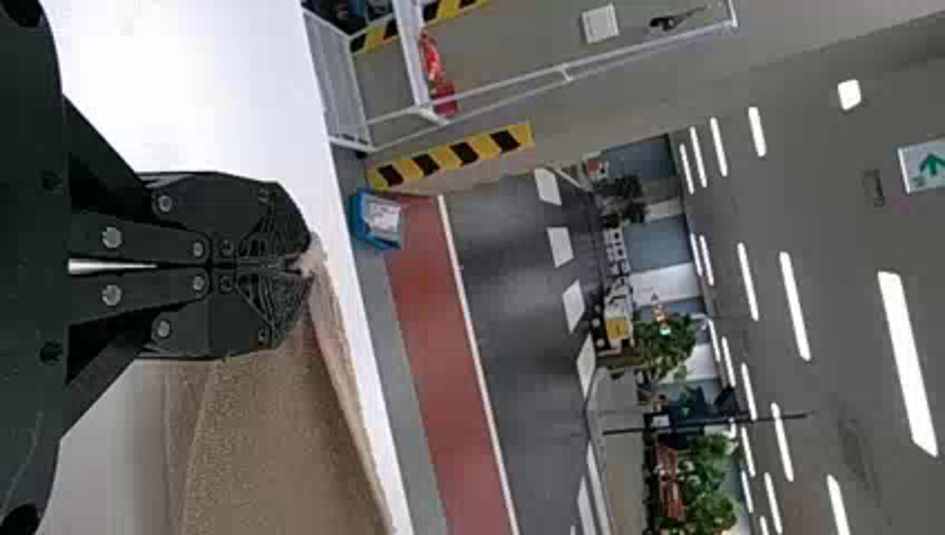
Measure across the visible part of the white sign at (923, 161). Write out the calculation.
Real span ≈ 22.7 cm
Edge pixels: (920, 143), (929, 188)
Apparent span = √((929 − 920)² + (188 − 143)²) = 46 px
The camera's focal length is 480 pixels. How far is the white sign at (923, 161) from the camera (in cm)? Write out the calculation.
Depth = focal length × real span / apparent span = 480 × 22.7 / 46 = 236.9 cm
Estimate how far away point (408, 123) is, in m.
2.128
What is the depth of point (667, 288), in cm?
1186.9
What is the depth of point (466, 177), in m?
2.536
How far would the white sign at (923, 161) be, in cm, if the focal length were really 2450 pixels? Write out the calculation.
Depth = focal length × real span / apparent span = 2450 × 22.7 / 46 = 1209.0 cm
